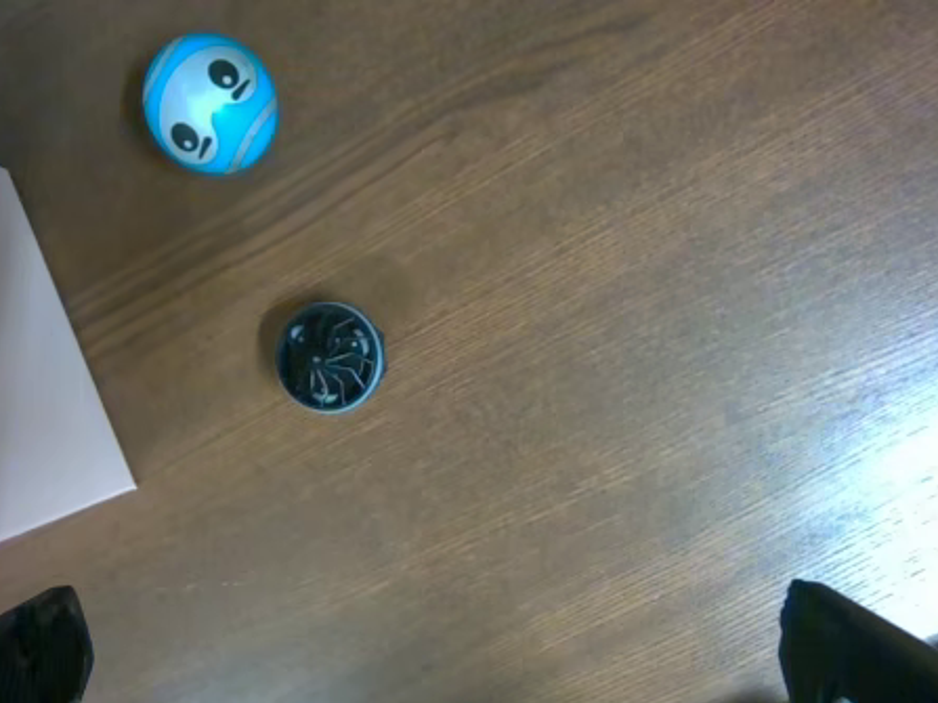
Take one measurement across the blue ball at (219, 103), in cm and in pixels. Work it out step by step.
True size ≈ 5.7 cm
Endpoints: (143, 103), (275, 103)
Apparent size = 275 − 143 = 132 px
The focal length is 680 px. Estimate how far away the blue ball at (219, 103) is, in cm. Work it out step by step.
Distance from the camera = focal length × true size ÷ apparent size = 680 × 5.7 ÷ 132 = 29.4 cm
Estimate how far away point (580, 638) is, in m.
0.335
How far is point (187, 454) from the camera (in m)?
0.364
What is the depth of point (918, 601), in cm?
30.8
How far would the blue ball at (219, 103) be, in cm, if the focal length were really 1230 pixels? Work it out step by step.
Distance from the camera = focal length × true size ÷ apparent size = 1230 × 5.7 ÷ 132 = 53.1 cm
